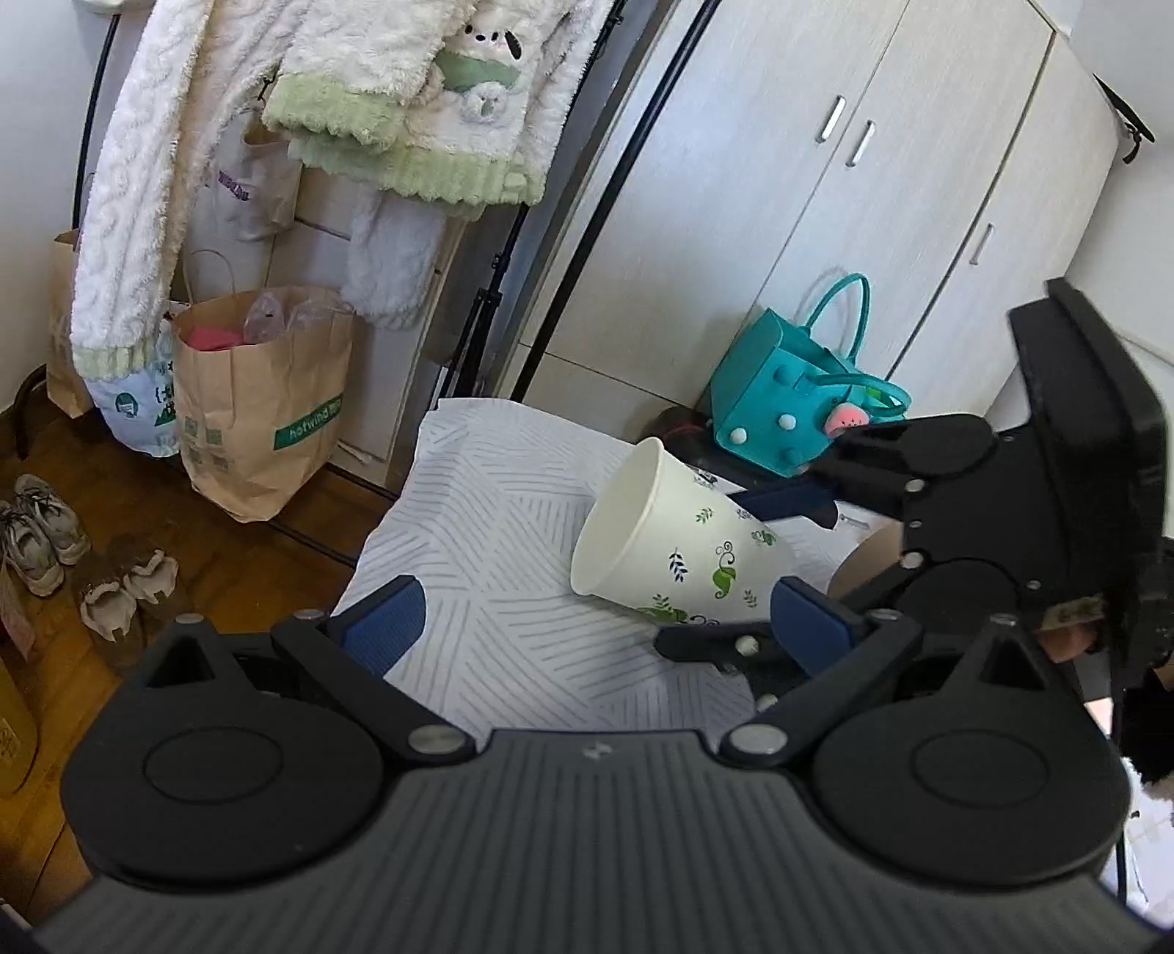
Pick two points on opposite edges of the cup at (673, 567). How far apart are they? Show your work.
True span: about 5.6 cm
Edge pixels: (640, 611), (728, 497)
Apparent span = sqrt((728 - 640)^2 + (611 - 497)^2) = 144 px
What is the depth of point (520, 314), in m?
0.94
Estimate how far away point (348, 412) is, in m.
1.07
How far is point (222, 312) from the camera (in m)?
0.72
